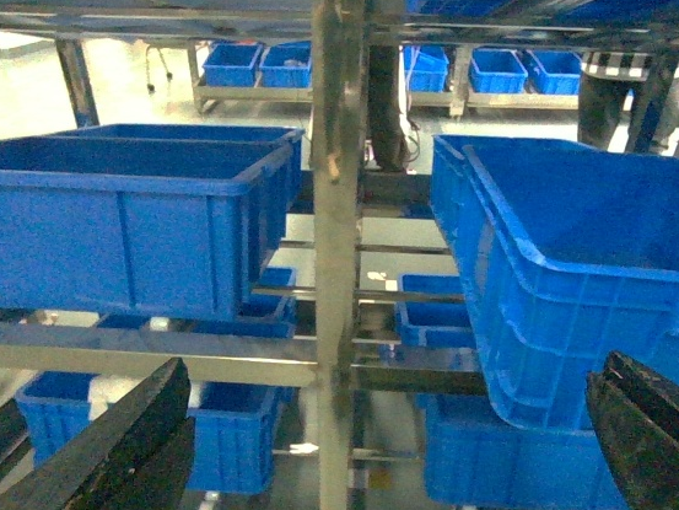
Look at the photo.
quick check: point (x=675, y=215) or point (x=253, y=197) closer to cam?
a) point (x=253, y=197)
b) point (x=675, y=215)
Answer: a
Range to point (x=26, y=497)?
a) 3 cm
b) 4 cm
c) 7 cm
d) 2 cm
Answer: c
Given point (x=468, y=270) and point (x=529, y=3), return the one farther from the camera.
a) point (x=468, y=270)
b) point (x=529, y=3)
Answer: a
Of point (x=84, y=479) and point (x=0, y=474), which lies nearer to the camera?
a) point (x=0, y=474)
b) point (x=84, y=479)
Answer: b
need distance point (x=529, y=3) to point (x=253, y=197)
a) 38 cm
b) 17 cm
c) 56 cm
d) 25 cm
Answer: a
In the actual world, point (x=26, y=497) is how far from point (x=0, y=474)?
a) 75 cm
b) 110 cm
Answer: b
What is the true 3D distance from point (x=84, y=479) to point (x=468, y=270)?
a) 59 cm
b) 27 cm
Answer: a
